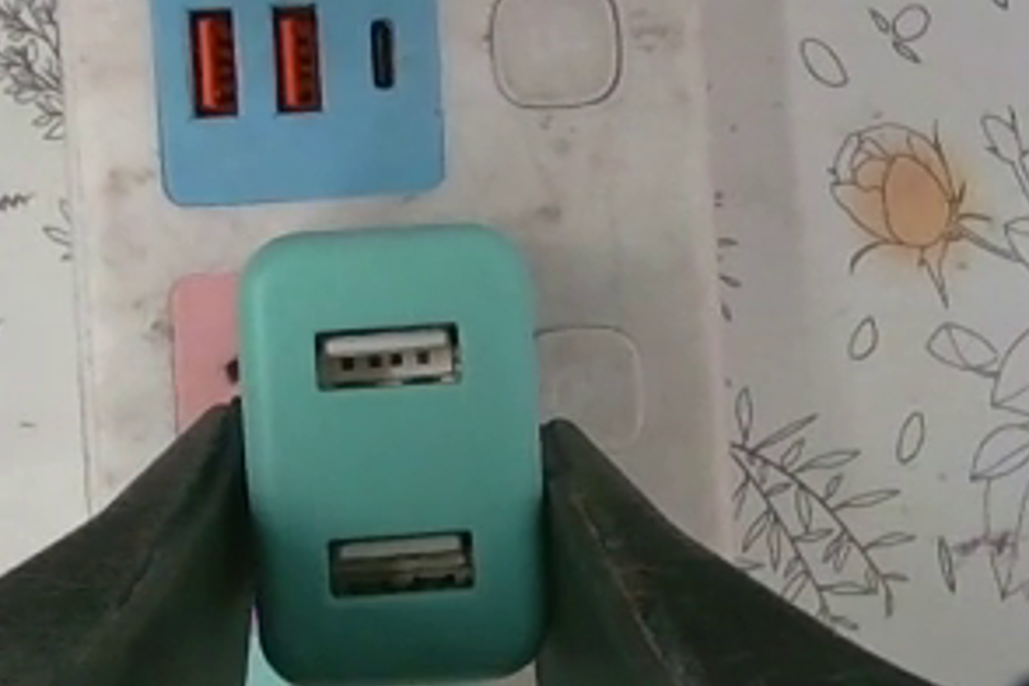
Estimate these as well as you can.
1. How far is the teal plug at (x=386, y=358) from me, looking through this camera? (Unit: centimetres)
The teal plug at (x=386, y=358) sits about 12.4 cm away.
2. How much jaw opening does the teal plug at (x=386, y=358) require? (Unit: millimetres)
26 mm, roughly.
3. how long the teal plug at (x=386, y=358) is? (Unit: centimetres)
4.0 cm end to end.
